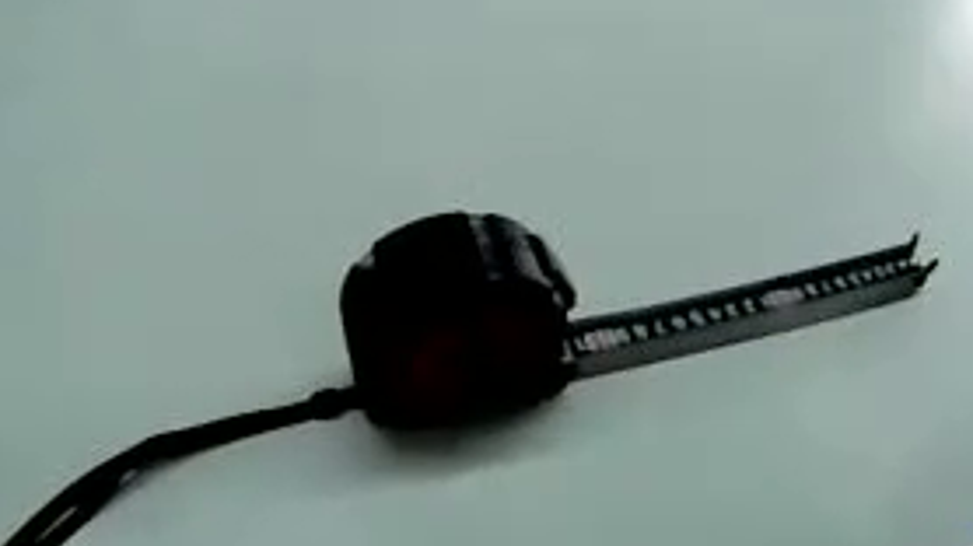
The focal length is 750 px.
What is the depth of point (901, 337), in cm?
34.5
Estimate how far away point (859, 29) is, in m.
0.580
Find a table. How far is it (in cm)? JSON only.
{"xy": [631, 106], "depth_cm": 45.2}
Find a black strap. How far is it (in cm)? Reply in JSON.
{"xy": [159, 453], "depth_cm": 25.2}
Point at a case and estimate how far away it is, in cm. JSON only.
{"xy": [463, 320], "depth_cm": 25.8}
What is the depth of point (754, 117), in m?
0.461
